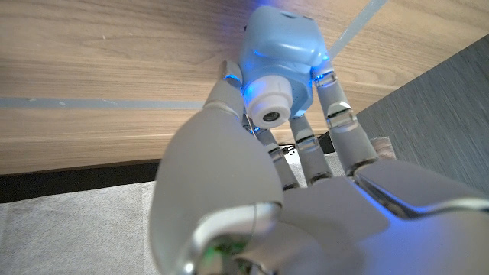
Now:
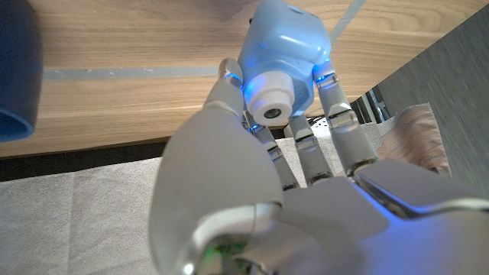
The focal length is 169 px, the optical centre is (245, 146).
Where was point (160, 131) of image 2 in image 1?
[125, 156]
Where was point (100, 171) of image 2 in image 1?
[44, 202]
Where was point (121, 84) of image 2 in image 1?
[75, 113]
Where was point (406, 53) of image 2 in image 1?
[369, 99]
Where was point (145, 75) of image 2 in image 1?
[105, 106]
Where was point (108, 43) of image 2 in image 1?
[57, 75]
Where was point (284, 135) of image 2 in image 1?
hidden
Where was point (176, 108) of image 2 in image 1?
[143, 136]
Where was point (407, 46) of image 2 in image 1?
[369, 93]
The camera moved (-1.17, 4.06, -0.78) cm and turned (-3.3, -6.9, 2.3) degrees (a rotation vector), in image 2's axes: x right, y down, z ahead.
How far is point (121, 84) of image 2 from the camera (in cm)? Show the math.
Match in image 1: (75, 113)
Lens distortion: small, but non-square pixels can throw off triangulation
Depth ~ 25.5 cm
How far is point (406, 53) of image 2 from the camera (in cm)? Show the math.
Match in image 1: (369, 99)
Lens distortion: small, but non-square pixels can throw off triangulation
Depth ~ 31.7 cm
